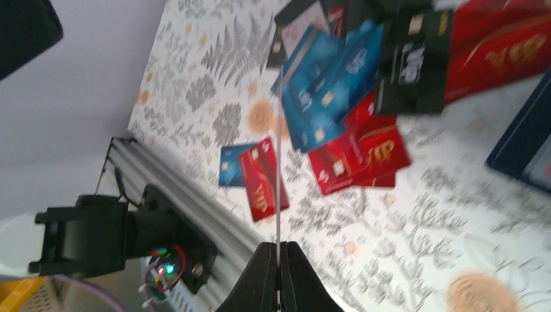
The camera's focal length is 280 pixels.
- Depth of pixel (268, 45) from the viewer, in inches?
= 13.4
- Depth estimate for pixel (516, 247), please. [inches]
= 6.9
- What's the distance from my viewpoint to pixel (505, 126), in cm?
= 18.6
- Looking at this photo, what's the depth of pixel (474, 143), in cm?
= 19.6
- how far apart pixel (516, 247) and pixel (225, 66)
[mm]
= 360
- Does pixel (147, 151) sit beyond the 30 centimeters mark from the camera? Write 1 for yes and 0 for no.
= 1
